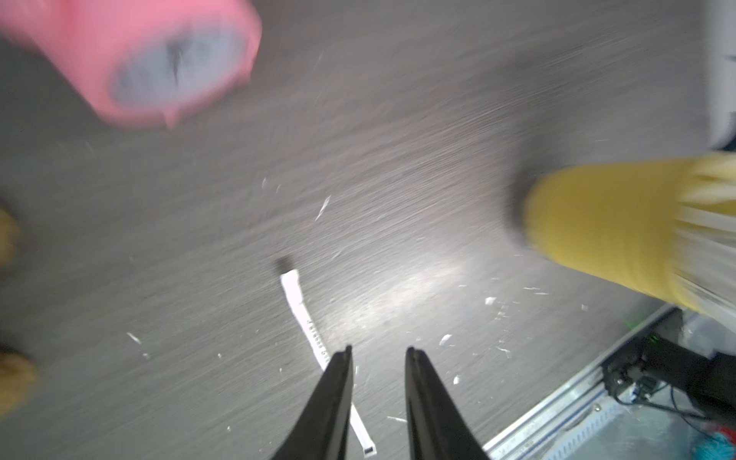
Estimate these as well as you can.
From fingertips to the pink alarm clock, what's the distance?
About 7 inches

